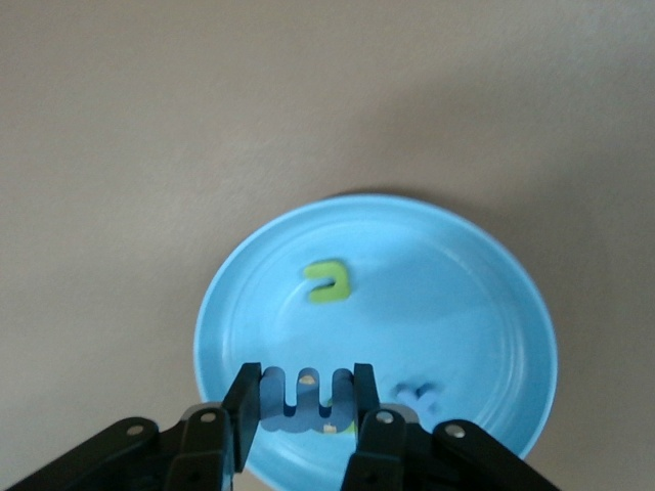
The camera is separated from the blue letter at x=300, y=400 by 0.148 meters.
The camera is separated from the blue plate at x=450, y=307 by 0.229 meters.
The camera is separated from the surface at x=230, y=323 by 0.242 meters.
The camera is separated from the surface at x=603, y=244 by 0.215 meters.
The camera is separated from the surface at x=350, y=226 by 0.221 meters.
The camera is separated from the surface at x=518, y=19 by 0.196 meters.
